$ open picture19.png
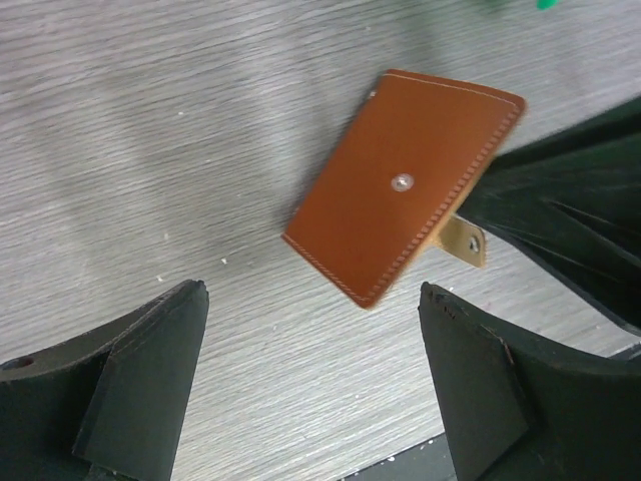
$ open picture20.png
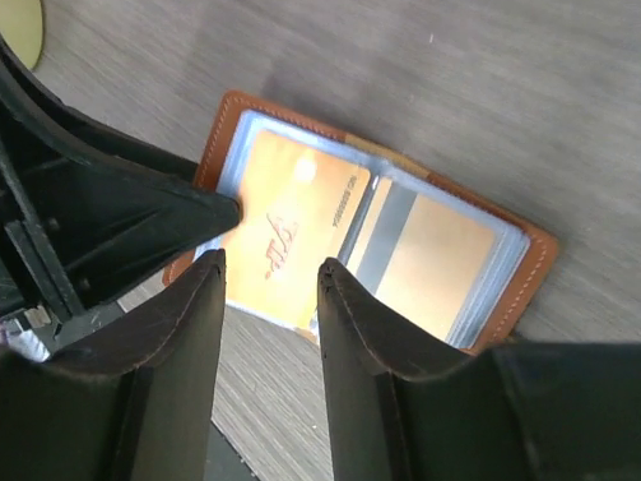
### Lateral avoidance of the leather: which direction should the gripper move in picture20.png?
left

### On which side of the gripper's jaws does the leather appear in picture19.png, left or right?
right

